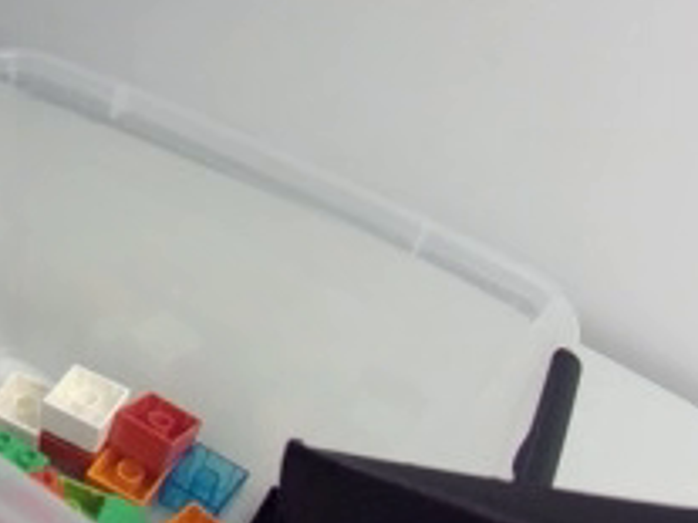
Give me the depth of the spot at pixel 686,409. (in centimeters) It's about 55.8 cm away.
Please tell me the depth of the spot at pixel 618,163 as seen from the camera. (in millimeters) It's 522 mm away.
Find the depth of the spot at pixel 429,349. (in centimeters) 31.1 cm, roughly.
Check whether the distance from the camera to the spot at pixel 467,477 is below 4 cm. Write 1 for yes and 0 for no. 0
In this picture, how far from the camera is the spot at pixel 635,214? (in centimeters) It's roughly 53.4 cm from the lens.
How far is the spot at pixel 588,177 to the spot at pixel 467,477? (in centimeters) I get 48.6 cm.
